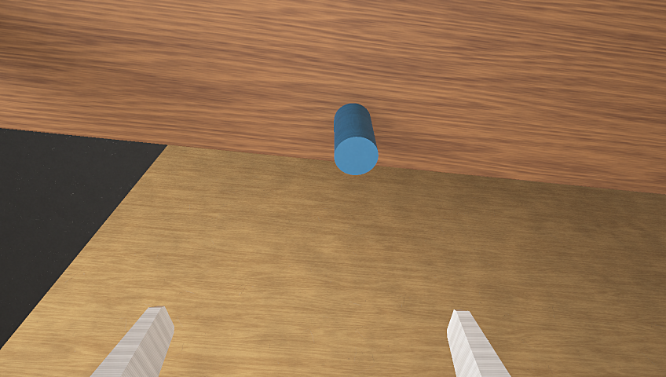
The remaining forward travel before the fingers are even with the cylinder @ (354, 140) is 13.2 centimetres.
Only counting the approach direction, the spot at (536, 34) is forward of the fingertip plane by 19.3 centimetres.
Of the spot at (100, 58) and the spot at (298, 336), the one closer to the gripper's fingertips is the spot at (100, 58).
Centering the tool tip on the cylinder @ (354, 140) calls for a sideways translation of 2.1 centimetres right.
The side offset from the fingertips to the spot at (536, 34) works out to 15.3 centimetres right.
